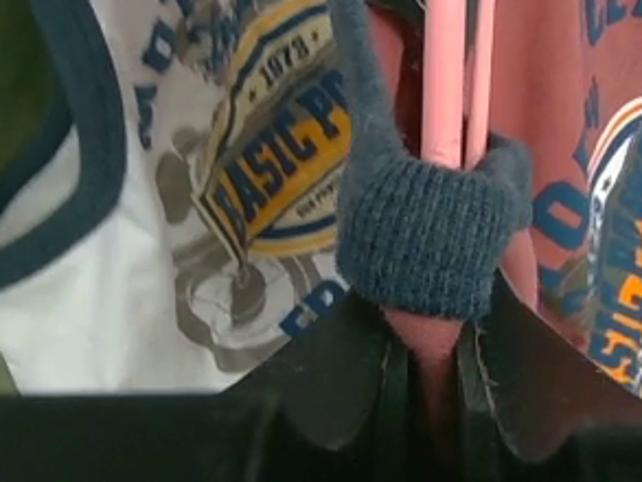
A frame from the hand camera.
Input: Tell me how far it is between the spot at pixel (174, 3) and the spot at pixel (97, 222).
(A) 9cm
(B) 19cm
Output: (A)
Input: Tell me how far it is between the spot at pixel (112, 141) and the spot at pixel (373, 174).
(A) 21cm
(B) 11cm
Output: (A)
Input: Tell me how far it is between the spot at pixel (441, 233) and the spot at pixel (200, 119).
(A) 48cm
(B) 30cm
(C) 78cm
(D) 19cm
Output: (B)
Input: From the camera, how far is the spot at pixel (200, 119)?
(A) 38cm
(B) 19cm
Output: (A)
Input: Out of the spot at pixel (373, 174) and the spot at pixel (174, 3), which is closer in?
(A) the spot at pixel (373, 174)
(B) the spot at pixel (174, 3)
Output: (A)
Input: What's the camera's distance to the spot at pixel (112, 141)?
(A) 61cm
(B) 29cm
Output: (B)
